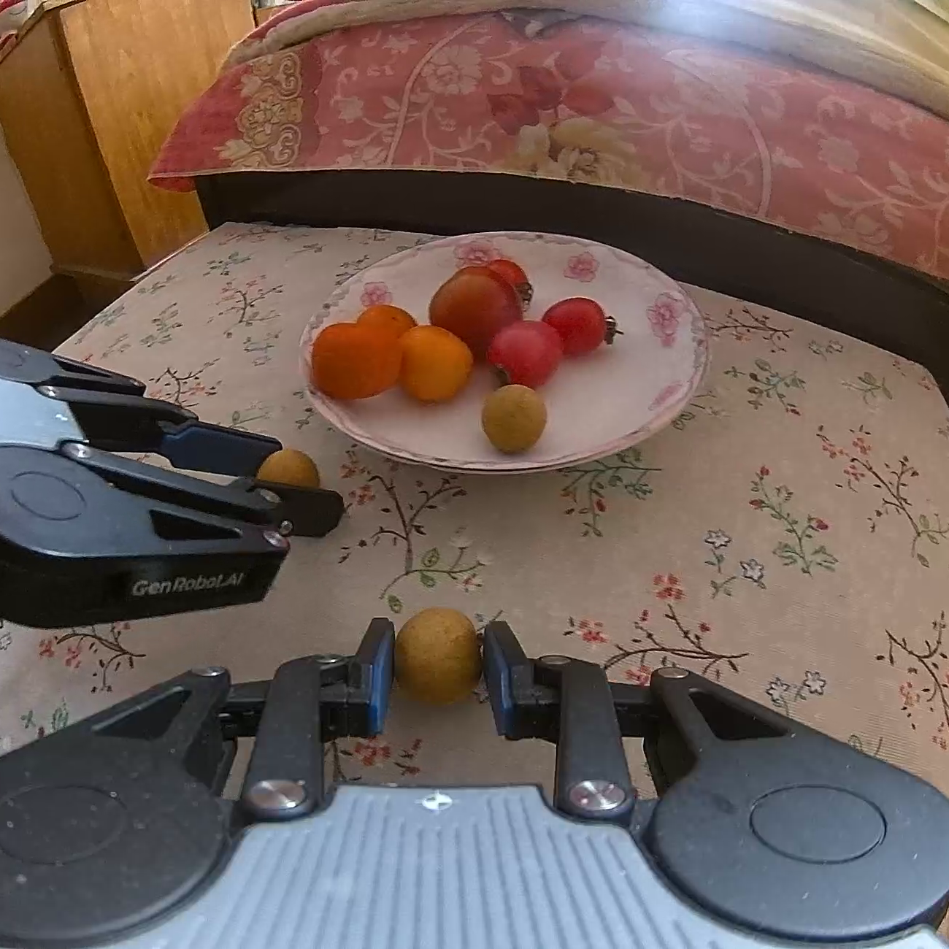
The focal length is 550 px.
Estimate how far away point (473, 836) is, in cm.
5.2
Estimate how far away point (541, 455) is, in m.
0.202
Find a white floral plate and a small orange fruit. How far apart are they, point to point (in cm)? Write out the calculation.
White floral plate: at (606, 400), depth: about 22.2 cm
Small orange fruit: at (355, 360), depth: about 20.6 cm
Offset across the image: about 10.5 cm
Depth offset = 22.2 - 20.6 = 1.6 cm
Total distance = sqrt(offset across the image^2 + depth offset^2) = sqrt(10.5^2 + 1.6^2) = 10.6 cm
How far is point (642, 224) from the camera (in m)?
0.277
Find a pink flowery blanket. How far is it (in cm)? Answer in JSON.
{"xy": [749, 133], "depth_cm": 20.6}
